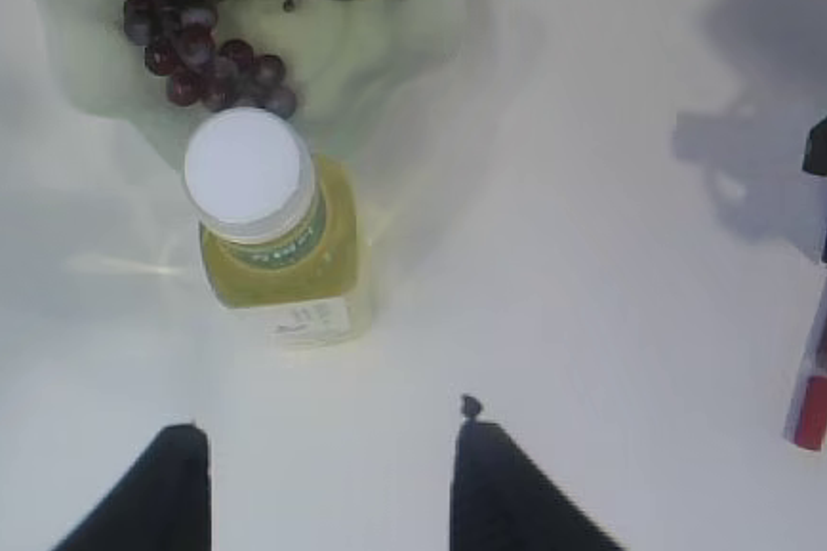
To place the bottle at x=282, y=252 at the horizontal centre of the image, should we move it left or right?
=> Right.
Judging by depth from the camera, is the bottle farther or closer than the dark grape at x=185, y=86?
=> Closer.
To reach the dark grape in this image, which way should the bottle go vertically?
=> Up.
Can you say whether the gripper must move left to come in line with the dark grape, which is not moving?
=> Yes.
